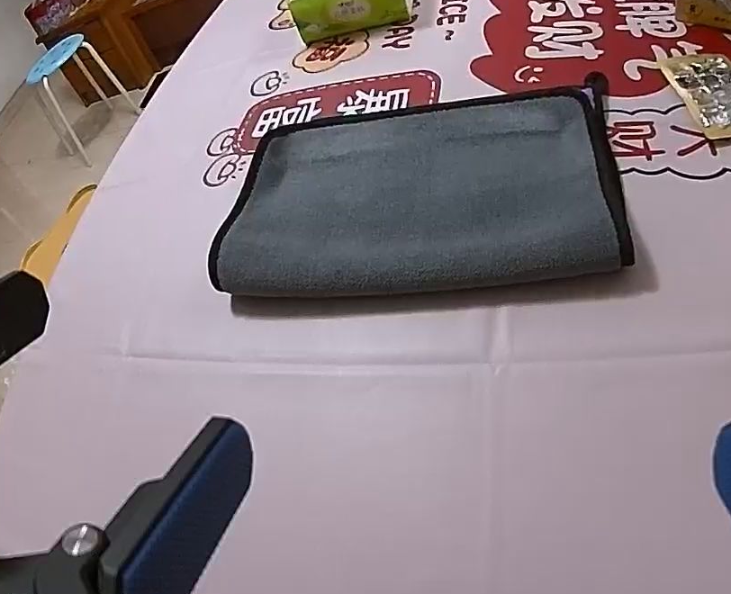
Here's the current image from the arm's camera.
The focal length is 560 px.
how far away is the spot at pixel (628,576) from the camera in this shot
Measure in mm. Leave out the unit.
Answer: 237
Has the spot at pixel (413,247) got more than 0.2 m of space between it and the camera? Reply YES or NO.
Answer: YES
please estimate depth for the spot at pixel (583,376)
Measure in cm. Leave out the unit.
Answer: 30.4
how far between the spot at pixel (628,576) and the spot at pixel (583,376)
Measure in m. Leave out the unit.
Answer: 0.122
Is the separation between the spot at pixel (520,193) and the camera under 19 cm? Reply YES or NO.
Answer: NO
